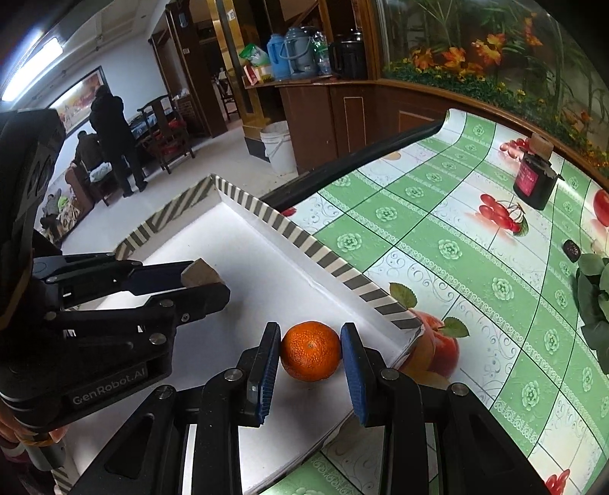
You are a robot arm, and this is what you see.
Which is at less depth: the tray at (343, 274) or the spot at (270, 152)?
tray at (343, 274)
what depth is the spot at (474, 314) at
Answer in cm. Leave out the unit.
13.4
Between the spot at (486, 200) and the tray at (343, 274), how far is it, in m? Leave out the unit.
0.211
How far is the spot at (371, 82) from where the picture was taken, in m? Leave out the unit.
0.846
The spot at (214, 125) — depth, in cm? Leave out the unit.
277.3
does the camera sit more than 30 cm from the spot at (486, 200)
No
